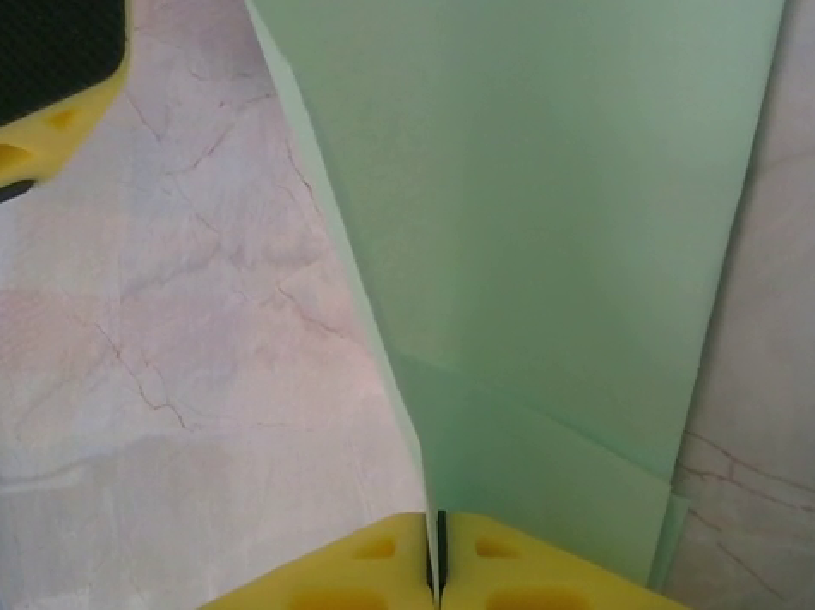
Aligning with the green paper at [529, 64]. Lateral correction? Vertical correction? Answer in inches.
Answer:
Right by 0.5 inches, up by 2.4 inches
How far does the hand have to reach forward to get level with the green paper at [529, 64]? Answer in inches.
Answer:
~1.2 inches
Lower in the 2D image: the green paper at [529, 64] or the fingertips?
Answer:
The fingertips
